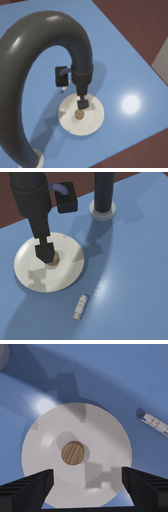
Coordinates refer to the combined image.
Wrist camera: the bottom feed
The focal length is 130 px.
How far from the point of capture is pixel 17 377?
9.71 inches

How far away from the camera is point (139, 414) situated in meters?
0.244

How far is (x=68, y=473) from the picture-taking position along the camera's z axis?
9.75 inches

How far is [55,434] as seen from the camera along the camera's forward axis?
0.800 feet

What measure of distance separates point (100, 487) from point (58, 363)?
0.825 feet

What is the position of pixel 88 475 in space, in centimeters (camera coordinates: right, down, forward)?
(0.9, 9.4, 24.7)

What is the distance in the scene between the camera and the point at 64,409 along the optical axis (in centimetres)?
22.8

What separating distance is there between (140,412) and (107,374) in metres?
0.099

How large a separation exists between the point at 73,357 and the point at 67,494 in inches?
10.28

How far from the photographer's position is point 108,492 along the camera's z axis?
0.765 feet

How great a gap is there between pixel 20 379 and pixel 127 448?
0.241 metres

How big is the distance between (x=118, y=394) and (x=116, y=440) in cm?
9.0

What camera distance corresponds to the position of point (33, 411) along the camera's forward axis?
0.249m

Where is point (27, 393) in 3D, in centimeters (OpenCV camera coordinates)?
(-10.7, -6.7, 24.7)

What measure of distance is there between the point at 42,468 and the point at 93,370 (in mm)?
213

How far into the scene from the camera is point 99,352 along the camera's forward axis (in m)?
0.241

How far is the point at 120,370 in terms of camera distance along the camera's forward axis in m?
0.241

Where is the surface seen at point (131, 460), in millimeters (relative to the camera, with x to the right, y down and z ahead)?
(87, 60, 226)
